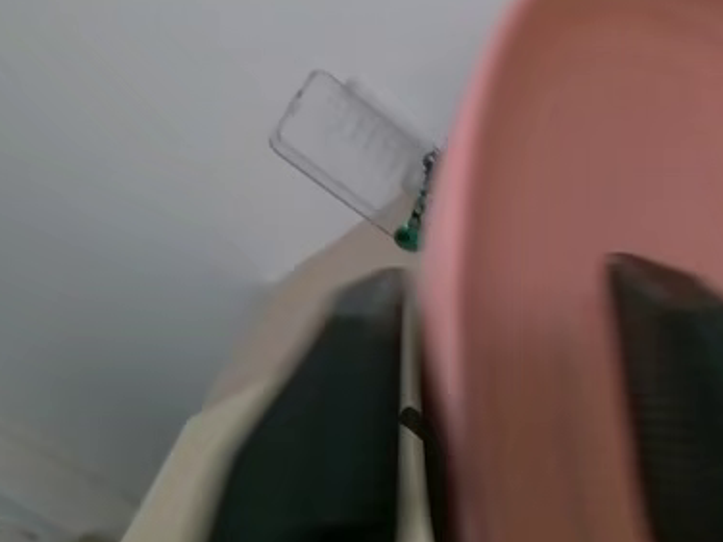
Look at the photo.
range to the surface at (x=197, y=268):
97.1 centimeters
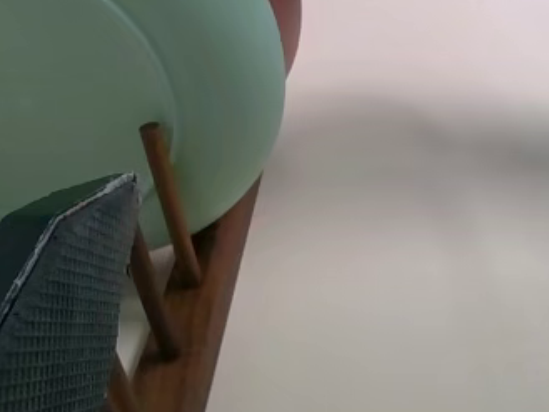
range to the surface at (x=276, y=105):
25.6 centimeters
